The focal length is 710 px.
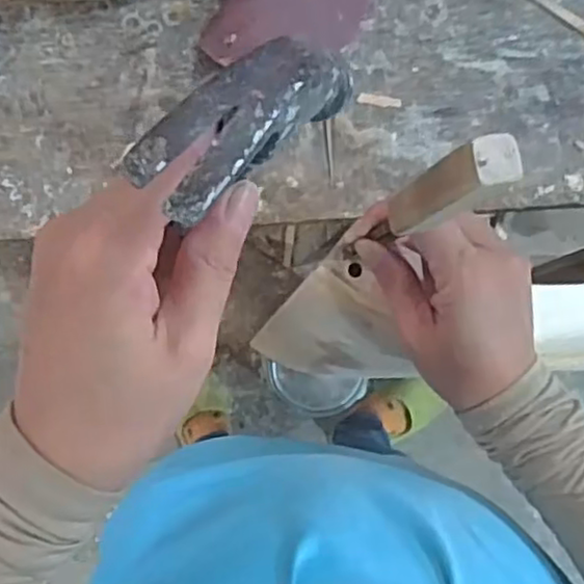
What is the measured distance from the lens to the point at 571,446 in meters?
0.351

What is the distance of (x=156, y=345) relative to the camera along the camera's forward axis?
0.212 meters

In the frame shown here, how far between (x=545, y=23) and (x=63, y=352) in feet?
1.305

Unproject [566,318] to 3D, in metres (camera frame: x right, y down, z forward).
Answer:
(0.154, 0.017, 0.422)

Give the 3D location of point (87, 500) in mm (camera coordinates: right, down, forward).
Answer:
(-69, 70, 227)

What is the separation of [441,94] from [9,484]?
1.195ft

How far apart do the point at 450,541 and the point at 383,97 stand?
0.907ft

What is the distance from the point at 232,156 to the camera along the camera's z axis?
185 millimetres

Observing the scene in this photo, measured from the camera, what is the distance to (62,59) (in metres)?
0.453

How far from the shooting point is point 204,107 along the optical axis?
186 millimetres

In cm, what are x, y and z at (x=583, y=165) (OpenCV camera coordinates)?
(18.0, -7.7, 47.5)

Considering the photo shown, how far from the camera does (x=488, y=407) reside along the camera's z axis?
1.201 feet

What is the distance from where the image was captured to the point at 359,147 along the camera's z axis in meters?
0.465

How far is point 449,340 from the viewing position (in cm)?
36.0

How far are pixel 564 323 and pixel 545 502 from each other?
11.1 centimetres

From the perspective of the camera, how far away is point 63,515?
22.0 cm

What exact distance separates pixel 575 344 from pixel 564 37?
0.196 m

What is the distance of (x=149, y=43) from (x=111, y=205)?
0.289 meters
